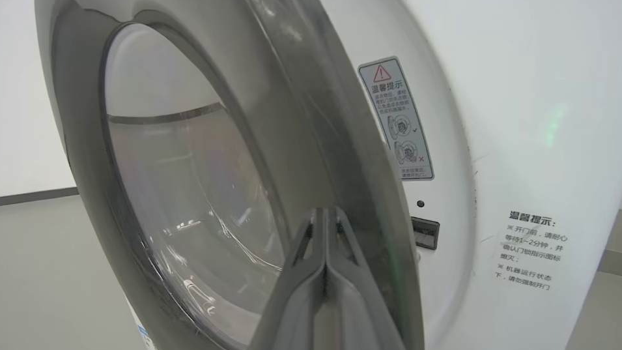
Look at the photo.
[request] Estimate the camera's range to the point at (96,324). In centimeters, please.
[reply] Somewhere near 71.6 centimeters.
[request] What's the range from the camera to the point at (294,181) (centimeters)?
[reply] Depth: 11.4 centimeters.
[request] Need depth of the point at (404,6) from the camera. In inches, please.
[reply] About 5.9 inches from the camera.
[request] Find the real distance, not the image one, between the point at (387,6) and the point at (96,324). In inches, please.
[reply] 34.3 inches or so.
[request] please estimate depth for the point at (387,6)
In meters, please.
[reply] Around 0.154 meters.
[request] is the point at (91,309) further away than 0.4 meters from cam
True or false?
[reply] true
